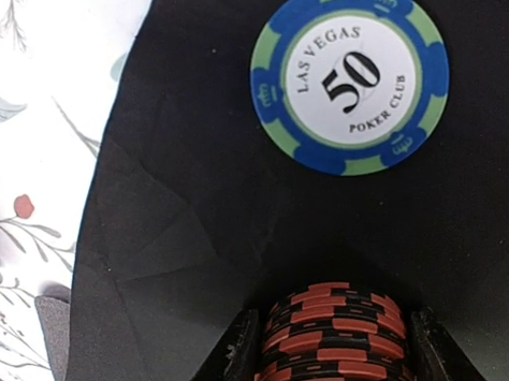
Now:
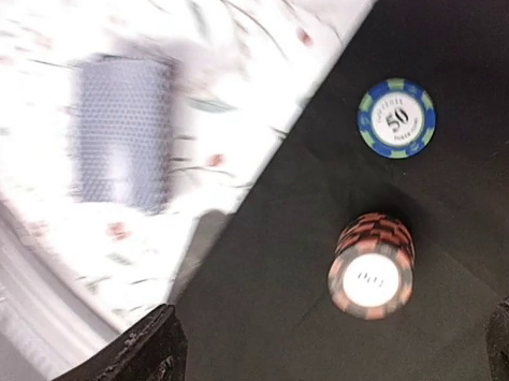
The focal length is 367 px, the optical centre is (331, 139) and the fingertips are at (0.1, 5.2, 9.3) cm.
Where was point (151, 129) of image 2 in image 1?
out of view
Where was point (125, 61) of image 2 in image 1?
out of view
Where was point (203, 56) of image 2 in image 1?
out of view
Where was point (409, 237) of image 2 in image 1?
[406, 345]
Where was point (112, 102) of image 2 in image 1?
out of view
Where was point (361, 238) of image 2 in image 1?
out of view
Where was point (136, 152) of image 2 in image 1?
out of view
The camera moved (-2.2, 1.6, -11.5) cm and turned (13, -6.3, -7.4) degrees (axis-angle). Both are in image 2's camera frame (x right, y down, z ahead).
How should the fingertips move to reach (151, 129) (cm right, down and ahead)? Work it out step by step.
Match in image 1: out of view, so can't triangulate
Estimated depth ≈ 17.7 cm
Right of the camera ≈ -9.4 cm
Down from the camera ≈ -0.5 cm
Offset = (right, down, depth) − fingertips = (-9.4, -0.5, 17.7) − (0.1, 5.2, 9.3) = (-9.5, -5.7, 8.4) cm
Between the fingers? no
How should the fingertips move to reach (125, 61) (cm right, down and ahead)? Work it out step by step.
Match in image 1: out of view, so can't triangulate
Estimated depth ≈ 17.4 cm
Right of the camera ≈ -11.2 cm
Down from the camera ≈ -4.2 cm
Offset = (right, down, depth) − fingertips = (-11.2, -4.2, 17.4) − (0.1, 5.2, 9.3) = (-11.3, -9.4, 8.1) cm
Between the fingers? no
